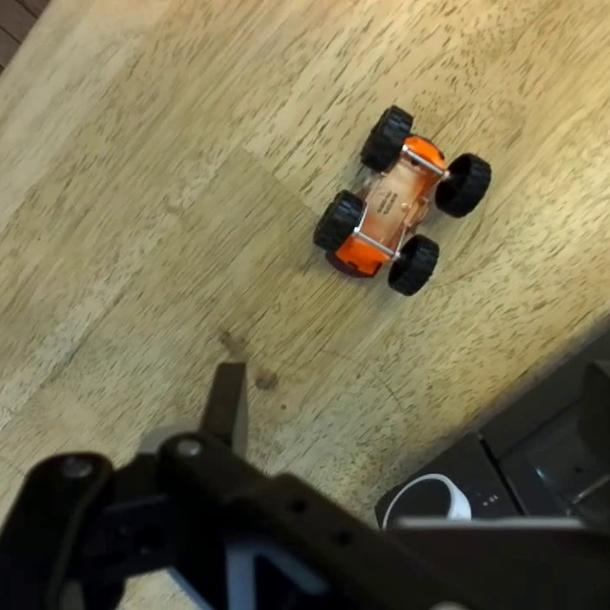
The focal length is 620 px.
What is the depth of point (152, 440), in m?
0.341
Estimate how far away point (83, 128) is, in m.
0.301
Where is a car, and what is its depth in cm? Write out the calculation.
Position in the image: (368, 238)
Opposite edges: (357, 276), (436, 147)
Size in pixels = √((436 - 357)² + (276 - 147)²) = 151 px
Physical size ≈ 7.0 cm
Distance from the camera = focal length × physical size / size in pixels = 620 × 7.0 / 151 = 28.7 cm
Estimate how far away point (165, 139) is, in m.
0.302
